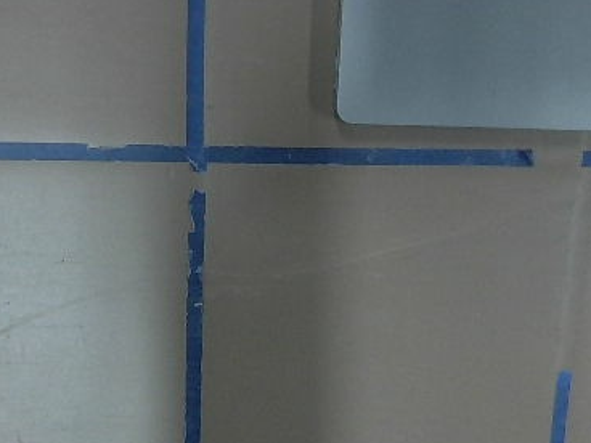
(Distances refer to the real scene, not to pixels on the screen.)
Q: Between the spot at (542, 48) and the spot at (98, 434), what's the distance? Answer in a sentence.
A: The distance from the spot at (542, 48) to the spot at (98, 434) is 35.3 cm.
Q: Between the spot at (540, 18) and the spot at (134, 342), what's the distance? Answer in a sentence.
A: The distance from the spot at (540, 18) to the spot at (134, 342) is 30.7 cm.
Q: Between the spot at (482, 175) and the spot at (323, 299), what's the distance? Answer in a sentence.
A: The distance from the spot at (482, 175) to the spot at (323, 299) is 12.3 cm.
